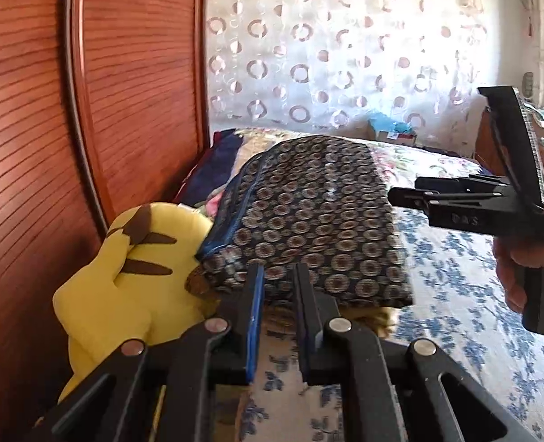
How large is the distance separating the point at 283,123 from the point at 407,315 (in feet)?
6.50

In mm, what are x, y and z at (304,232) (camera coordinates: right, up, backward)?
(30, -11, -254)

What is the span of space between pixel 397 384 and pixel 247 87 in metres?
2.12

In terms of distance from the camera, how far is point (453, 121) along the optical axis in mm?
1749

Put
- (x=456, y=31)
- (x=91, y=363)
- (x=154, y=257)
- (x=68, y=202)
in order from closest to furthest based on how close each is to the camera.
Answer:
(x=91, y=363) → (x=154, y=257) → (x=68, y=202) → (x=456, y=31)

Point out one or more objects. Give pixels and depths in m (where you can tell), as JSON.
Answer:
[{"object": "wooden wardrobe doors", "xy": [13, 128]}, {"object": "yellow plush toy", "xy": [134, 276], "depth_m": 0.383}, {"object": "blue floral sheet", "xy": [461, 307], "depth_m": 0.242}]

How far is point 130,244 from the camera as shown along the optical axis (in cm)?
40.4

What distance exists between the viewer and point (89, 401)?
4.7cm

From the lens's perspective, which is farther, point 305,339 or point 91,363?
point 91,363

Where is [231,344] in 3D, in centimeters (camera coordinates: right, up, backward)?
(-1.2, -3.6, -7.4)

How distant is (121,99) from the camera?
0.59 metres

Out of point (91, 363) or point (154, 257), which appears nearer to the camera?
point (91, 363)

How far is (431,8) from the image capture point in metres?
1.28

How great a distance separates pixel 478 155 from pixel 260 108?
1.89m

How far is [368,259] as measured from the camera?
0.21m

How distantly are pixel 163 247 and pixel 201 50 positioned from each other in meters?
0.94

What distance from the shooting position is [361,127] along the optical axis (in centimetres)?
196.4

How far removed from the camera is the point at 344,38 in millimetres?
1583
